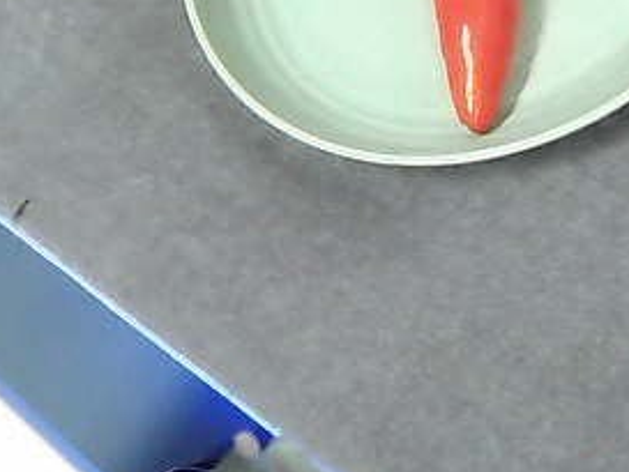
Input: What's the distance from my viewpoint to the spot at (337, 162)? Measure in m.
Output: About 0.366 m.
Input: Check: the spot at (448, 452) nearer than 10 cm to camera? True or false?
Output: False.
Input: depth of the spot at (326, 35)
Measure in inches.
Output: About 15.0 in.
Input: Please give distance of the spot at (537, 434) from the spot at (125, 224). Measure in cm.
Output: About 16.5 cm.
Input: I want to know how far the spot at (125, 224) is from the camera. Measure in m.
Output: About 0.382 m.
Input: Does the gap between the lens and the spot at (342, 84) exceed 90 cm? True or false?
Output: False.
